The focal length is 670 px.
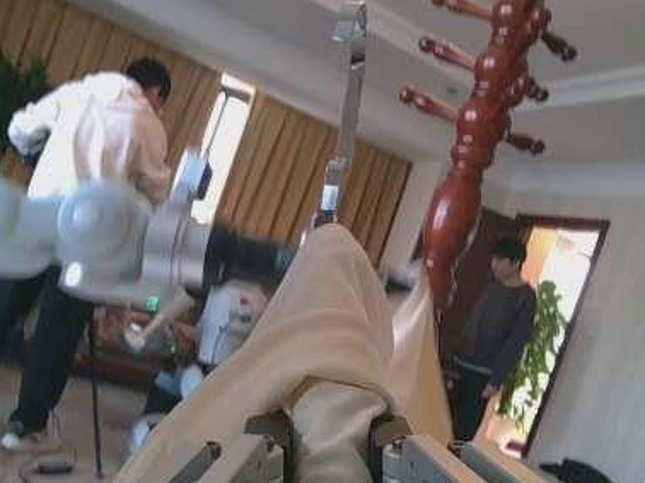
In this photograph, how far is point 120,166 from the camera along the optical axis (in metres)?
2.449

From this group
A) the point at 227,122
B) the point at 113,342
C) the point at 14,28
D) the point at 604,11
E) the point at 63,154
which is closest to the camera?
the point at 63,154

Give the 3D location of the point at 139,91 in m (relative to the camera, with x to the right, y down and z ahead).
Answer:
(-0.706, -0.576, 2.561)

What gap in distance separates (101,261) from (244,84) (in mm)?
5017

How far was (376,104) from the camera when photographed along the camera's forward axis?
5.169m

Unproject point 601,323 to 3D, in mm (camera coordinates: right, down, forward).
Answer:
(1878, 557, 4564)

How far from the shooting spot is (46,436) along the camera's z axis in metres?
2.619

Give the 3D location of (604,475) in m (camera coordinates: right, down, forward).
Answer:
(1.732, 1.440, 4.098)

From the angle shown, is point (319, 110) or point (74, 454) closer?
point (74, 454)

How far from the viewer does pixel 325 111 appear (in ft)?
17.142

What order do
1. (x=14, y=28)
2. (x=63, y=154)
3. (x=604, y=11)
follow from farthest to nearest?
(x=14, y=28) > (x=604, y=11) > (x=63, y=154)

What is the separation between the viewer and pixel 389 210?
5986mm

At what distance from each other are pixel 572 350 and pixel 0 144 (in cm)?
410.2

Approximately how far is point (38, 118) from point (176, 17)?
7.083 ft

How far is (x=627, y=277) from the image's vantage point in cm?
450.9

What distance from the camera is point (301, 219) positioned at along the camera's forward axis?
5.596 meters

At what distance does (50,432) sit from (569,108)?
3345 mm

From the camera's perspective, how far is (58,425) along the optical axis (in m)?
2.784

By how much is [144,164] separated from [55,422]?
118.1 cm

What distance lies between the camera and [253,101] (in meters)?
5.428

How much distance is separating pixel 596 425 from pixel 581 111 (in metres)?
1.976

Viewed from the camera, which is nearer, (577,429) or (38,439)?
(38,439)

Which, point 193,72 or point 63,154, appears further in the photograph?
point 193,72
